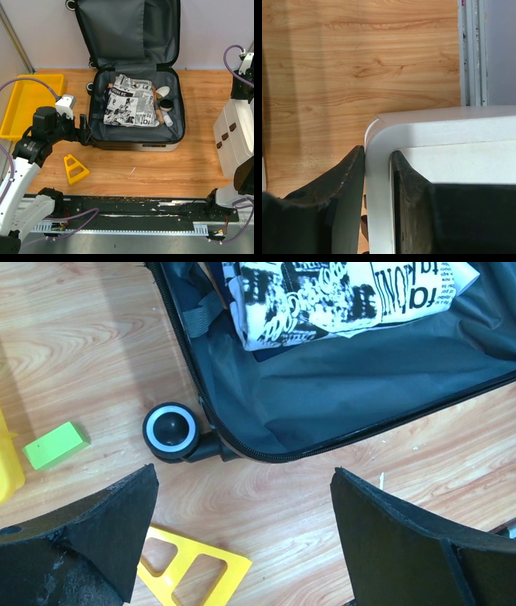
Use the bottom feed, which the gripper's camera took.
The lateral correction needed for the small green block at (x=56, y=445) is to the left.
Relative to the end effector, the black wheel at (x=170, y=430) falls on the left.
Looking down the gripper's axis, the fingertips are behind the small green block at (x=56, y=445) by 9.8 centimetres.
